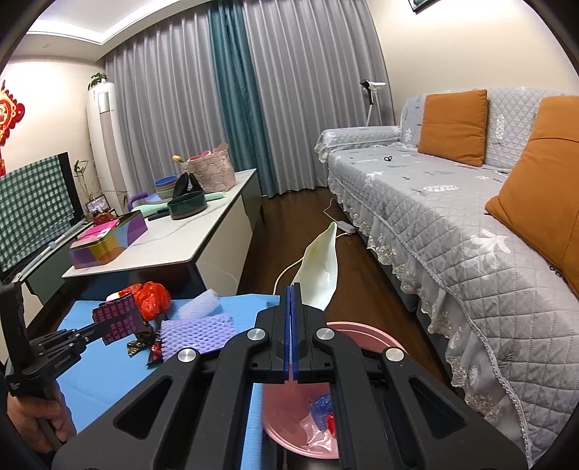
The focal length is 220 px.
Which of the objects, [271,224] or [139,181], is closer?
[271,224]

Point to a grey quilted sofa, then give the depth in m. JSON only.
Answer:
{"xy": [452, 217], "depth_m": 0.363}

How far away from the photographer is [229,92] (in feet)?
5.73

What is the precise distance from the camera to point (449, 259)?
35.8 centimetres

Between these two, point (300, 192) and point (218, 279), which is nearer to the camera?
point (218, 279)

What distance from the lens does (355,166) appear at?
0.98 metres

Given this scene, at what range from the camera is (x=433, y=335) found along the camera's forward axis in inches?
18.31

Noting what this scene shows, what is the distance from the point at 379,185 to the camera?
2.318 ft

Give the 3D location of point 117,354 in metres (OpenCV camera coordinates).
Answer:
(-0.350, 0.238, 0.301)

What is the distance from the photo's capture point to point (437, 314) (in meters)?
0.40

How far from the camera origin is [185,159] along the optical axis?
79.77 inches

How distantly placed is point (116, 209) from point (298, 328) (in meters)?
2.31

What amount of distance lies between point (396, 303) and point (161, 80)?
274.0 cm

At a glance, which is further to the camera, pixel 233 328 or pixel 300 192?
pixel 300 192

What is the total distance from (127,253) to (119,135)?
2008 mm

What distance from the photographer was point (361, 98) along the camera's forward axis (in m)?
1.82

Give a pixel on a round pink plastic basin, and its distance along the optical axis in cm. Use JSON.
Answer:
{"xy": [366, 334], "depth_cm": 35.1}

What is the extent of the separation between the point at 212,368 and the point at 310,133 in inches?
86.89

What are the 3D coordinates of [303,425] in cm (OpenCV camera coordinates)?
(2.9, 39.0, 33.7)
